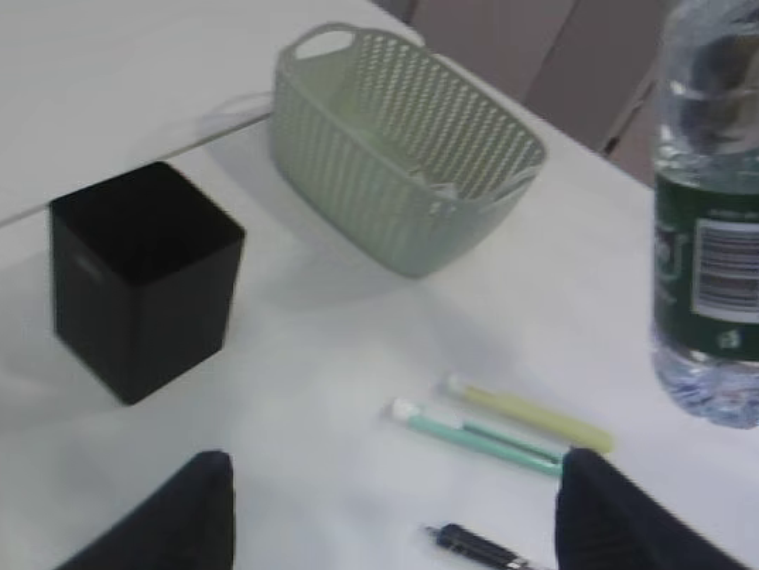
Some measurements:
Operator: Coming at the barcode from the side nearest the gripper: is that from the left or right in the image?
Robot: left
Operator: Using the usual image convention with the origin at the top-left corner, which has a greater row index: the bottle at (745, 140) or the barcode?
Robot: the barcode
